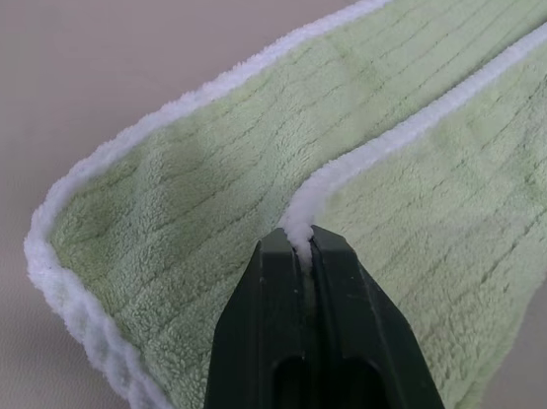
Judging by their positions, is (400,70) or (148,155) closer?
(148,155)

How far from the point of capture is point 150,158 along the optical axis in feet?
0.37

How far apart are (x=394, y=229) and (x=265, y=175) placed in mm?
40

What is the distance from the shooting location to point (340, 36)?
0.16 metres

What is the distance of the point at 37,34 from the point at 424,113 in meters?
0.15

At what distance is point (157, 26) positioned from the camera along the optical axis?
157 mm

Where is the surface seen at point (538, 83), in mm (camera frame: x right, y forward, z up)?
(106, 159, 49)

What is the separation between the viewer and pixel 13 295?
98 mm

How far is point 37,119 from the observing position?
4.81 inches

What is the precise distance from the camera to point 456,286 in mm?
104

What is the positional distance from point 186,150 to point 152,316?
0.05 meters

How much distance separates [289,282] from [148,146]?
0.228 ft

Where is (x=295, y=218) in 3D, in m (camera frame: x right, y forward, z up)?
(0.006, 0.105, -0.004)

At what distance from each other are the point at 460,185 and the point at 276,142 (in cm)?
6.0

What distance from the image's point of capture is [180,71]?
5.58 inches

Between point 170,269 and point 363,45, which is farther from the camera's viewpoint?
point 363,45

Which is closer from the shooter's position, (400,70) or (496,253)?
(496,253)

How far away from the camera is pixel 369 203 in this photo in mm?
114

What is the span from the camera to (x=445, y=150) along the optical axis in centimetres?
13.1

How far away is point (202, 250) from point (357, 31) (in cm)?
12.2

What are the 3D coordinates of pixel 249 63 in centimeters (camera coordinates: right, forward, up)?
(-0.9, 14.9, 5.4)
